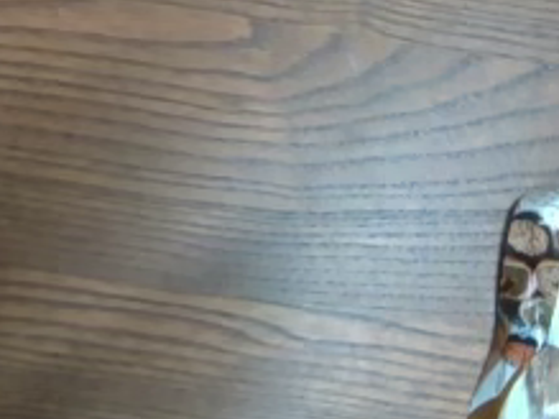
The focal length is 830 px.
How far away from the viewer does the spot at [450, 231] sit? Answer in millimeters.
367
The spot at [156, 103] closer than 550 mm to the lens? Yes or no?
yes
Tell me the distance from the camera to the spot at [557, 220]. Answer in millimeters.
369
For this image, determine the depth of the spot at [1, 328]. Answer in millimeters.
345
Distance from the spot at [450, 231] to the spot at [108, 333]? Answer in millimeters.
154
